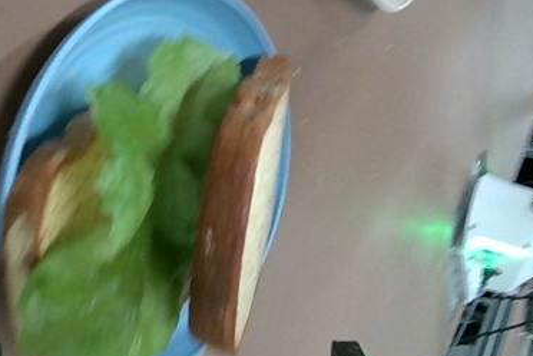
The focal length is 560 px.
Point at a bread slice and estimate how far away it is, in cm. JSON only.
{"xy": [242, 178], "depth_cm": 20.1}
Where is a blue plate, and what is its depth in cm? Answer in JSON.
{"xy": [111, 43], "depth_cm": 25.6}
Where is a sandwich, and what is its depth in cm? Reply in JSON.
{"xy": [139, 214], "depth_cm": 21.7}
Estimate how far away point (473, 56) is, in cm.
82.6
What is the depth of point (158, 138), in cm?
22.4
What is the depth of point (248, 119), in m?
0.207
